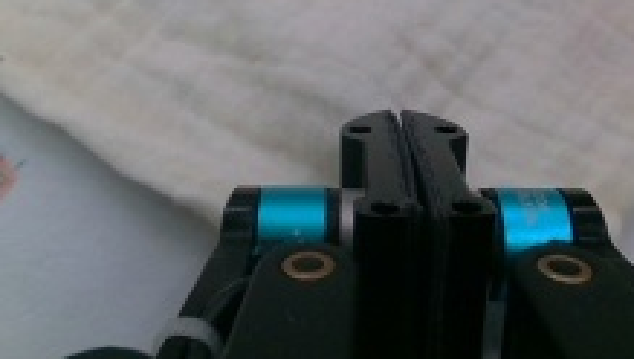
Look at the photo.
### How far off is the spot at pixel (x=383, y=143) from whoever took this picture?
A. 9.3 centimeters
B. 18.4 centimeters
A. 9.3 centimeters

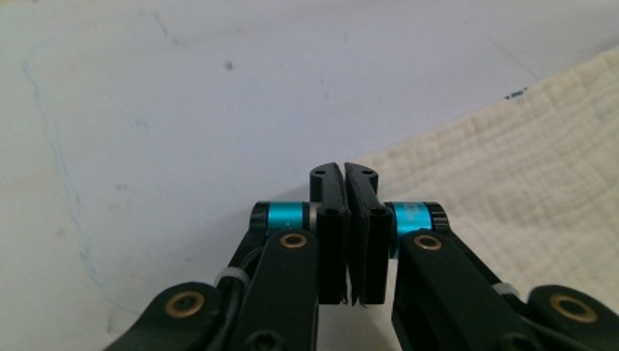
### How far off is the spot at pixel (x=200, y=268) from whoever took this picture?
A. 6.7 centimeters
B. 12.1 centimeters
B. 12.1 centimeters

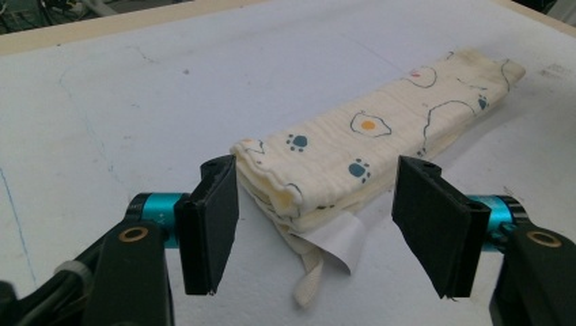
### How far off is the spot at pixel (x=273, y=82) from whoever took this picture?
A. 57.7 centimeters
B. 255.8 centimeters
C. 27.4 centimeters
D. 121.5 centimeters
C. 27.4 centimeters

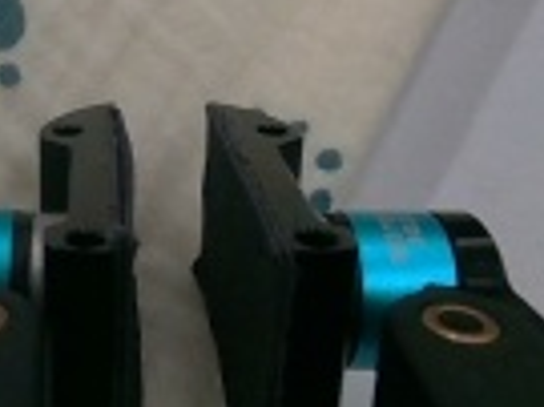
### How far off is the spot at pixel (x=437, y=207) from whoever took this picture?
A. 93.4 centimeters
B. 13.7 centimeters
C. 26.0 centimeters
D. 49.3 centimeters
B. 13.7 centimeters

